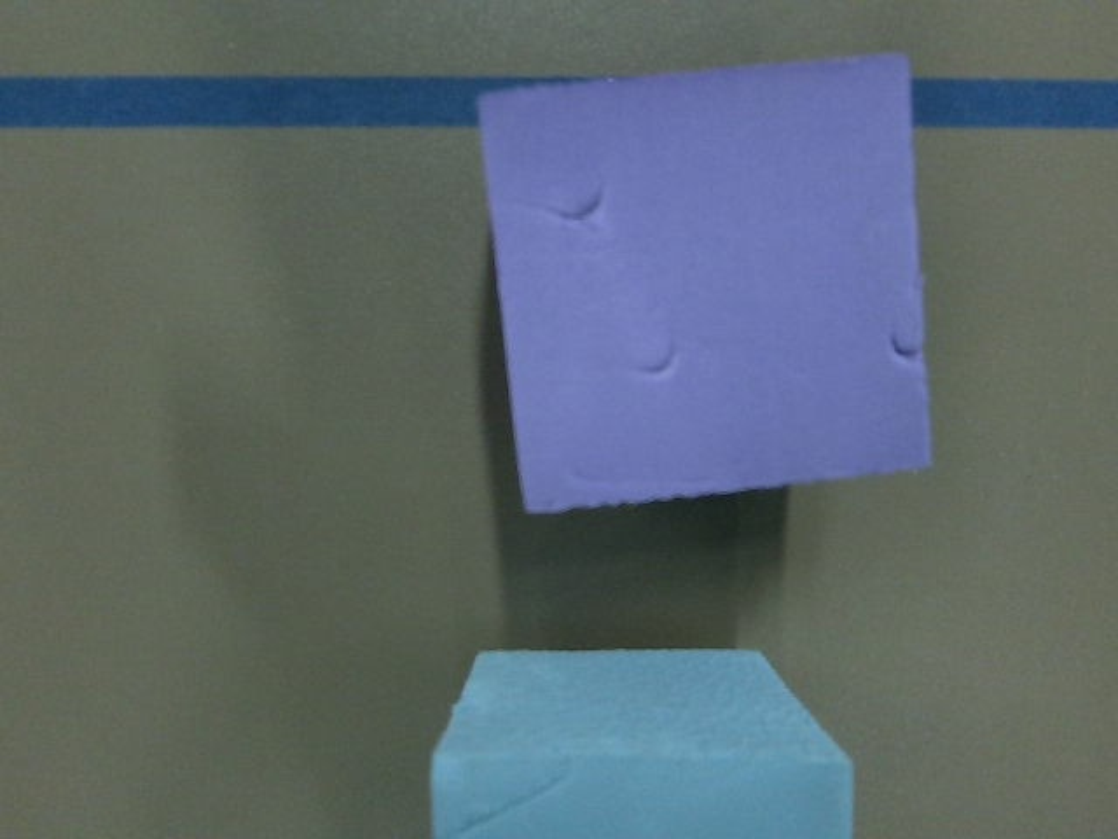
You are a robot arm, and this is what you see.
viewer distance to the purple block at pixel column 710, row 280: 11.6 centimeters
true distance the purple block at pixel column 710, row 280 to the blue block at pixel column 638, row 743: 6.7 centimeters
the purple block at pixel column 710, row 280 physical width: 6.1 centimeters
